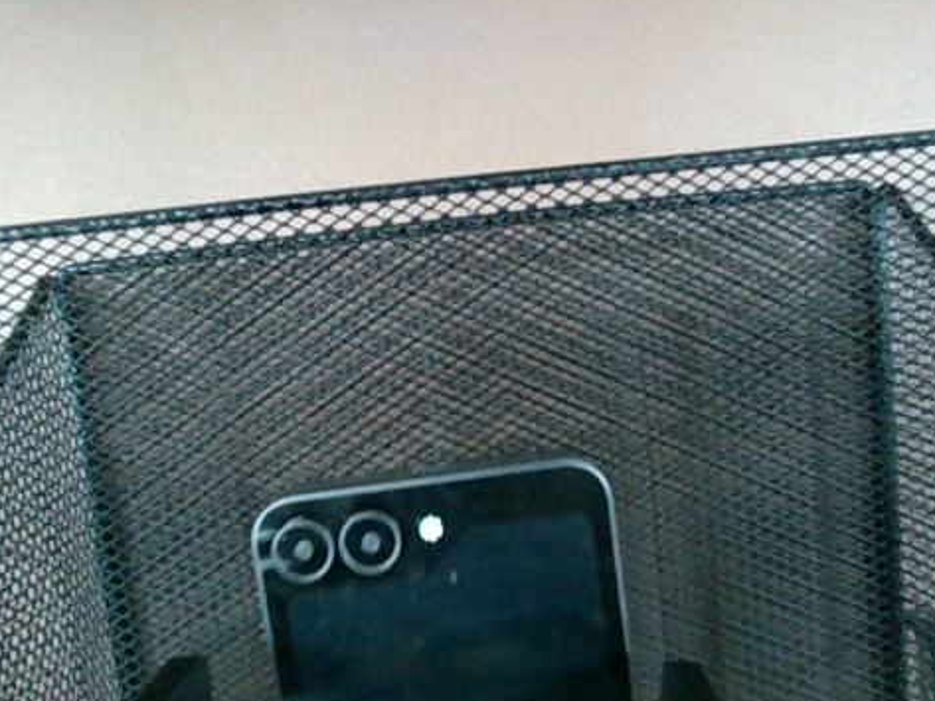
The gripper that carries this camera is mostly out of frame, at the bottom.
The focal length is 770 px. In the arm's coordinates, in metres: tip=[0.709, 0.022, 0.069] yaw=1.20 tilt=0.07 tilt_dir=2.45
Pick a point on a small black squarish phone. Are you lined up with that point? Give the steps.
Small black squarish phone: at (449, 698)
Where the gripper would land: (442, 680)
Offset right in the picture ≈ 0.002 m
Offset up in the picture ≈ 0.002 m
Picture right, in the arm's axes = (cos(yaw), sin(yaw)) = (cos(1.20), sin(1.20)) = (0.362, 0.932)
Picture up, in the arm's axes = (-sin(yaw), cos(yaw)) = (-0.932, 0.362)
Move = offset right × picture right + offset up × picture up = 0.002 × (0.362, 0.932) + 0.002 × (-0.932, 0.362) = (-0.001, 0.003) m
Goal = tip + move = (0.709, 0.022) + (-0.001, 0.003) = (0.708, 0.025) m
Distance to move = √((-0.001)² + 0.003²) = 0.003 m
Lined up (within 0.02 m)? 0.003 < 0.02, so yes
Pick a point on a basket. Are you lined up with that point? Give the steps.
Basket: at (449, 322)
Where the gripper would land: (442, 680)
Offset right in the picture ≈ 0.001 m
Offset up in the picture ≈ 0.080 m
Picture right, in the arm's axes = (cos(yaw), sin(yaw)) = (cos(1.20), sin(1.20)) = (0.362, 0.932)
Picture up, in the arm's axes = (-sin(yaw), cos(yaw)) = (-0.932, 0.362)
Move = offset right × picture right + offset up × picture up = 0.001 × (0.362, 0.932) + 0.080 × (-0.932, 0.362) = (-0.074, 0.030) m
Goal = tip + move = (0.709, 0.022) + (-0.074, 0.030) = (0.635, 0.052) m
Distance to move = √((-0.074)² + 0.030²) = 0.080 m
Lined up (within 0.02 m)? 0.080 ≥ 0.02, so no
